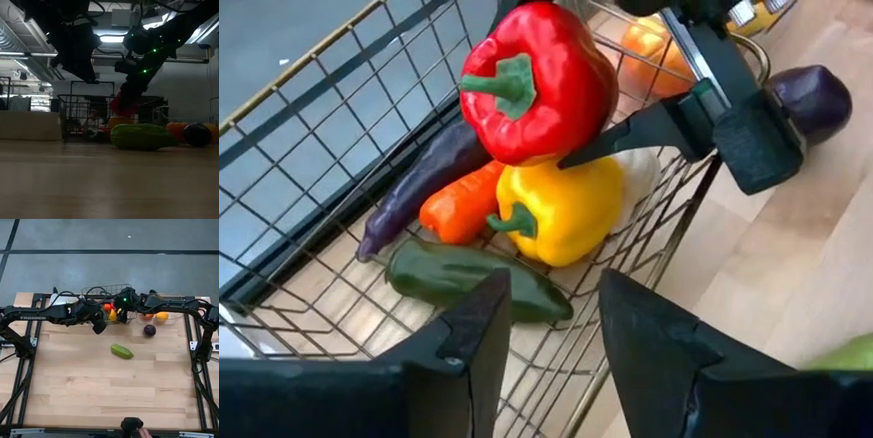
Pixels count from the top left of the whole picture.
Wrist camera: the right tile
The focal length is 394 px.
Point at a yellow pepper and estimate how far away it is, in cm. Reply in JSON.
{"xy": [561, 207], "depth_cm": 23.5}
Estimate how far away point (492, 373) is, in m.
0.089
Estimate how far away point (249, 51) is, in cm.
149.5
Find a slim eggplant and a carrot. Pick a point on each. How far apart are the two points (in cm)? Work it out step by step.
Slim eggplant: pixel (422, 184), depth ≈ 28.9 cm
Carrot: pixel (464, 206), depth ≈ 27.4 cm
Offset across the image ≈ 3.7 cm
Depth offset = 28.9 - 27.4 = 1.5 cm
Straight-line distance = sqrt(offset across the image^2 + depth offset^2) = sqrt(3.7^2 + 1.5^2) = 4.0 cm
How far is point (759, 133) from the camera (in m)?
0.145
